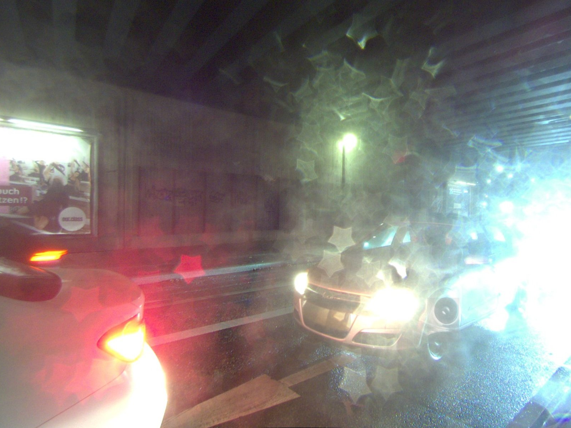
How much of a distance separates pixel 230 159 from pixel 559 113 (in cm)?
1336

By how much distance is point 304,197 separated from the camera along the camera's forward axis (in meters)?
15.0

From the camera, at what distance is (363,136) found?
61.9 ft

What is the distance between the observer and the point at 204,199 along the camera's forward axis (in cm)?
1207

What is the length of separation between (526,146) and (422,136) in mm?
7242

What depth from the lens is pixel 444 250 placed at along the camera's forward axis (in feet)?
14.2

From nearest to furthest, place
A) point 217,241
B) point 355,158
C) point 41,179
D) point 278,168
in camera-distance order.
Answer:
point 41,179
point 217,241
point 278,168
point 355,158

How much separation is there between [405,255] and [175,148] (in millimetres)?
8493

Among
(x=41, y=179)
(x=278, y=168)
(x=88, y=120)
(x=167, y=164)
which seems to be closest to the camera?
(x=41, y=179)

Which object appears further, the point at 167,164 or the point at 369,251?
the point at 167,164

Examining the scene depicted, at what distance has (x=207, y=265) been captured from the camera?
8586mm

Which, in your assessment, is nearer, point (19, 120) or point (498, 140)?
point (19, 120)

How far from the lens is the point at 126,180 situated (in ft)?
34.7

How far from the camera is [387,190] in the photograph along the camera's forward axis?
18.8 meters

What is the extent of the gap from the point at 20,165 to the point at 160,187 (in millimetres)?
3423

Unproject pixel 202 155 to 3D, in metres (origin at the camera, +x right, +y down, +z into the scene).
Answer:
(-2.76, -1.89, 11.98)

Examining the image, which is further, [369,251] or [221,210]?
[221,210]

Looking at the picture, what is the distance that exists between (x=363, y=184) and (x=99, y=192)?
1183 cm

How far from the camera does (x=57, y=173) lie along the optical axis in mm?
9349

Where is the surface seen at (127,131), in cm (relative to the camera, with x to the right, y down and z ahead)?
(-460, -232, 1053)

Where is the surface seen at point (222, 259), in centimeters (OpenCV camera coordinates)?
(-162, 114, 932)

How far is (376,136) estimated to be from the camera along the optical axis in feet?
61.3

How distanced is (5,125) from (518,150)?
83.0 feet
